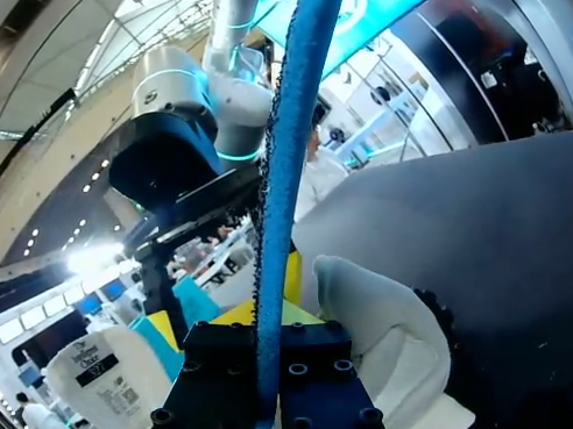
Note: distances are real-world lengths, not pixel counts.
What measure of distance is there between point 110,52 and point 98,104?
125.0cm

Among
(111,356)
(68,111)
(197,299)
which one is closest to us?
(111,356)

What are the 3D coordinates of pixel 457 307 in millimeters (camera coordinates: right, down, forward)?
(134, 73, 148)

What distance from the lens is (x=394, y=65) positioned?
2.35m

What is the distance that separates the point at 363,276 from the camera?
0.323 ft

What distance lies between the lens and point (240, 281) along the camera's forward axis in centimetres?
80.0

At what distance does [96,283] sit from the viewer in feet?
15.09

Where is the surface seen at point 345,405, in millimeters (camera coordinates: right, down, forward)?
(17, 53, 52)

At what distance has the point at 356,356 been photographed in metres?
0.08

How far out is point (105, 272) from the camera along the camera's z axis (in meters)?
4.90

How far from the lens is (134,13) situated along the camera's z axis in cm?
311.8

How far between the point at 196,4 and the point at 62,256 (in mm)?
7180

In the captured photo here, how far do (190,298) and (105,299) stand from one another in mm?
5868

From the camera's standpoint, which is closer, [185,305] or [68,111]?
[185,305]

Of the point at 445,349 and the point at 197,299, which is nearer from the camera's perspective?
the point at 445,349

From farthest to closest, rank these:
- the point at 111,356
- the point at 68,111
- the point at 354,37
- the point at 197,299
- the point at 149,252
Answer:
the point at 68,111
the point at 354,37
the point at 197,299
the point at 149,252
the point at 111,356

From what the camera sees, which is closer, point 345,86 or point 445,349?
point 445,349

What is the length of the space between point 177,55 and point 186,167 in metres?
0.21

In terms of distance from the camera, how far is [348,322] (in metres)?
0.09

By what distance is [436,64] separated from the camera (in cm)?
125.1

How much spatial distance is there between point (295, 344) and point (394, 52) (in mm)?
3154

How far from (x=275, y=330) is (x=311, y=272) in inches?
15.42

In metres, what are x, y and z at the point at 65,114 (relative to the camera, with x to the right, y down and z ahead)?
(-4.867, -2.197, 3.468)
